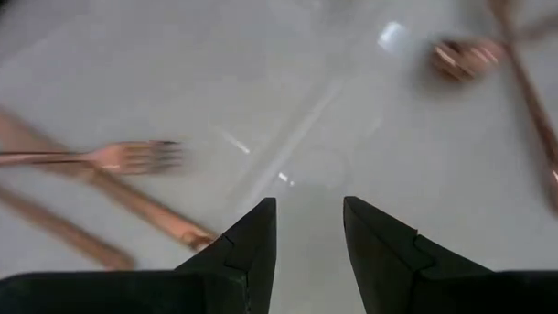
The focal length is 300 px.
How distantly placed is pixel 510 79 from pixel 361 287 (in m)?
0.203

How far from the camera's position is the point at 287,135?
0.209m

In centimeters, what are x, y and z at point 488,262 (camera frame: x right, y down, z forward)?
(13.6, 6.8, 18.8)

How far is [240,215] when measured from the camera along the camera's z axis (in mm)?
203

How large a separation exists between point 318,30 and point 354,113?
68mm

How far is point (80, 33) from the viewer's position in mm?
232

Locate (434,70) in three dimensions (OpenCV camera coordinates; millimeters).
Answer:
(111, -61, 209)

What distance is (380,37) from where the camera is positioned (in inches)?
8.50

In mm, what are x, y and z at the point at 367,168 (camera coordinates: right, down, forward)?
(60, 8, 202)

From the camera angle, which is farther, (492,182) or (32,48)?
(32,48)

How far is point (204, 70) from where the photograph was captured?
22.1cm

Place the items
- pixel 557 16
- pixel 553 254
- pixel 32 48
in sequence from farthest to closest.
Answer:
pixel 32 48
pixel 557 16
pixel 553 254

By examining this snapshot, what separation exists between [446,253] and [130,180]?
8.06 inches

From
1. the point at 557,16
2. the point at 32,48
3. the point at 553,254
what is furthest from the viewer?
the point at 32,48

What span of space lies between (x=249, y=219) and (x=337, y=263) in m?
0.130

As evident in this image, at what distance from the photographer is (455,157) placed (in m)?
0.199

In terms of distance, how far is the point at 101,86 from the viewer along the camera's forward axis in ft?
0.735

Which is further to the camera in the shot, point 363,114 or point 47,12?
point 47,12

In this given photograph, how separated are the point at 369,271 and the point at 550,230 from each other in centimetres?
18.6

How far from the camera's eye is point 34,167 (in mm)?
217

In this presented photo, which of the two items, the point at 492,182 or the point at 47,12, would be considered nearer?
the point at 492,182

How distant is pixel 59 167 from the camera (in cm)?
21.6

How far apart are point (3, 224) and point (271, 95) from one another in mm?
213
